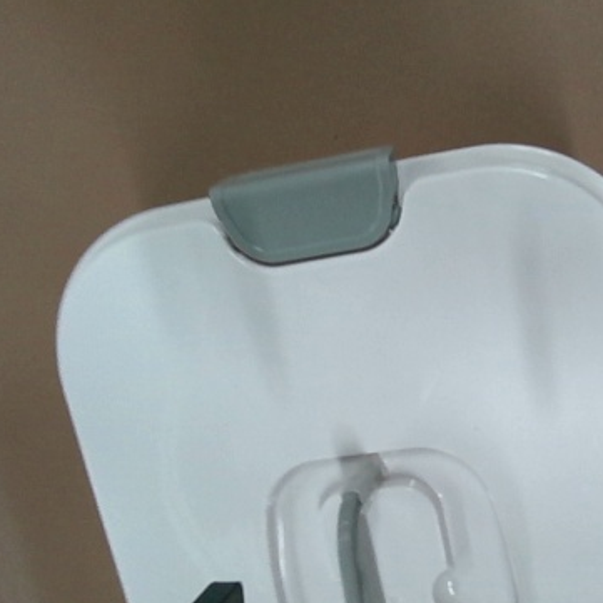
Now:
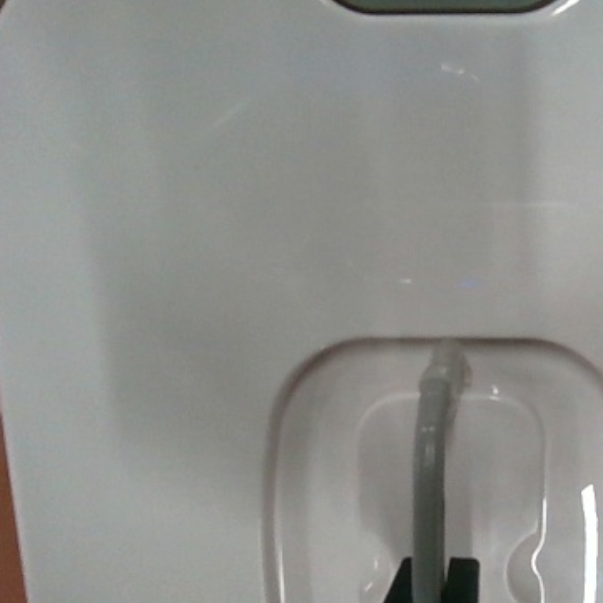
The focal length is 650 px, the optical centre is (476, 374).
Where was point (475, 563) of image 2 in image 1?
moved
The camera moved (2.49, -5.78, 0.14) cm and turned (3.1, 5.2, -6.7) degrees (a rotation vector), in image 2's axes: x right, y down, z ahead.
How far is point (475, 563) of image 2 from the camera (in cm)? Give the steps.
Same point in image 1: it moved, so can't triangulate
Estimated depth ≈ 15.9 cm
